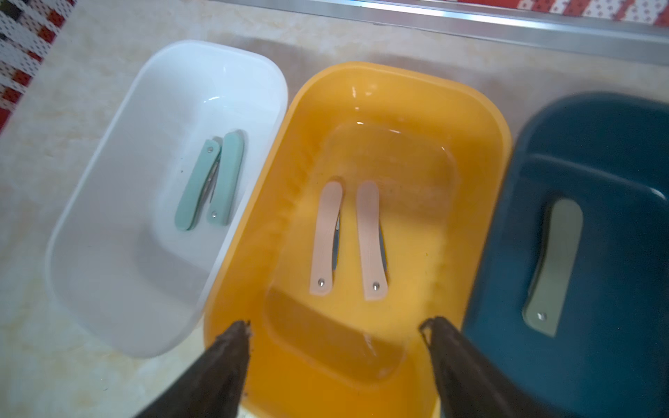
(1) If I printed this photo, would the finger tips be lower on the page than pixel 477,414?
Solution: no
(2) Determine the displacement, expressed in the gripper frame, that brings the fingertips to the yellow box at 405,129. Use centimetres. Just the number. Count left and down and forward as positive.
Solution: [-6.6, -4.9, +17.1]
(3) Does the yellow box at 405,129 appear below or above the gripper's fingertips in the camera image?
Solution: above
